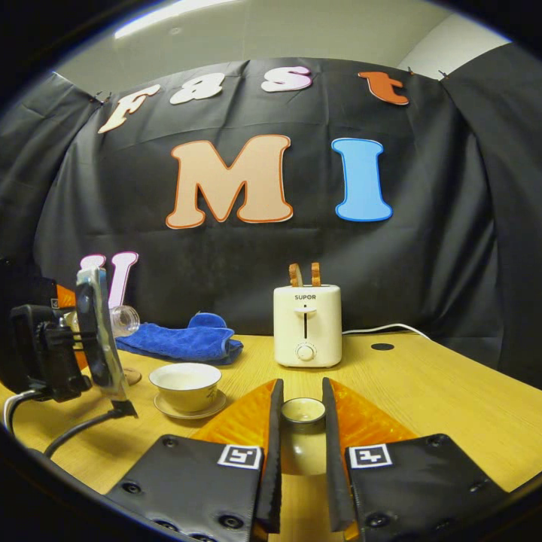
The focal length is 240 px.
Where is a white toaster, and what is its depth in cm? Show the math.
Pixel: (306, 307)
Opposite edges: (274, 327), (341, 325)
Size in the image = √((341 − 274)² + (327 − 325)²) = 67 px
Actual size ≈ 12.8 cm
Distance = focal length × actual size / size in the image = 240 × 12.8 / 67 = 45.9 cm
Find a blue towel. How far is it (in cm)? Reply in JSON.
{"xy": [202, 343], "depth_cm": 45.4}
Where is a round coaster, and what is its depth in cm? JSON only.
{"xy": [172, 412], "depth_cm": 21.4}
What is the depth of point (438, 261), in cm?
63.9
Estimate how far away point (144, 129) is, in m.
0.635
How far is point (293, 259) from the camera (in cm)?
70.1
